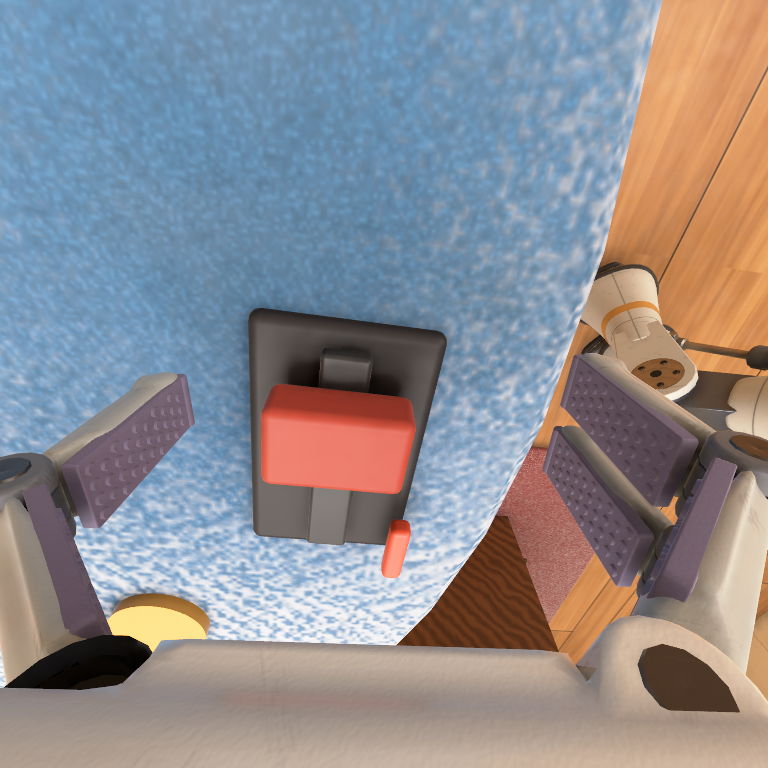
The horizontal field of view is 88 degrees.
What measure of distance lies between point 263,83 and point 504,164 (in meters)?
0.079

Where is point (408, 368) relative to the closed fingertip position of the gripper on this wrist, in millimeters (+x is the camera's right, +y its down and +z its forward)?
(13, -14, 31)

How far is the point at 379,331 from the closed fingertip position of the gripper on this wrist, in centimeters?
3.7

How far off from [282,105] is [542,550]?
4.970 feet

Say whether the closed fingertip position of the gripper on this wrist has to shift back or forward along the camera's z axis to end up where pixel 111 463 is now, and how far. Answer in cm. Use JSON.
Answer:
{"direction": "back", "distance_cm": 3.9}

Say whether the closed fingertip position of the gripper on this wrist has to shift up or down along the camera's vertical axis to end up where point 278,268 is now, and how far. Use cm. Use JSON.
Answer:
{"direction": "up", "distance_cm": 5.0}

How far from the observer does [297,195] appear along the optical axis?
0.436ft

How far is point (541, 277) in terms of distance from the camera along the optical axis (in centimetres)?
15.0

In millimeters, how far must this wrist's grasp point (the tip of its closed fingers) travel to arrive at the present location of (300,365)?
45

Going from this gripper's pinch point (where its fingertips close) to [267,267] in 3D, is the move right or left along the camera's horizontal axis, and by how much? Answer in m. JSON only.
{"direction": "left", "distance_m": 0.040}

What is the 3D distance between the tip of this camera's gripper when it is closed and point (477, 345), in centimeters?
5.8

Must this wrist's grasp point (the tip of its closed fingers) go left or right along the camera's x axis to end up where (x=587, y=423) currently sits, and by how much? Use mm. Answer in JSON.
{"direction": "right", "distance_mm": 61}

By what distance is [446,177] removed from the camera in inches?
5.18

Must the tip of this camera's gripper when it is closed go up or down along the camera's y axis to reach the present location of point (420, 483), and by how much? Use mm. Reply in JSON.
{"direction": "down", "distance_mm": 44}

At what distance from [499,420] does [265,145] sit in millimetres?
143

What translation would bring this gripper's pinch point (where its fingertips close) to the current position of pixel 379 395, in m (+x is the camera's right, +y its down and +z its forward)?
(0.001, -0.003, 0.024)

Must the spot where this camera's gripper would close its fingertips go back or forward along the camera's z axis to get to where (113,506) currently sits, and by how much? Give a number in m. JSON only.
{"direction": "back", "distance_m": 0.036}

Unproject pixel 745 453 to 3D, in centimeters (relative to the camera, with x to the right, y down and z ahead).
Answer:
(6.8, 1.3, 7.3)

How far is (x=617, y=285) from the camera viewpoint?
0.762 metres

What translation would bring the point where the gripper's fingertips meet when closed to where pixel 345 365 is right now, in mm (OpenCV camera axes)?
(-12, -15, 20)
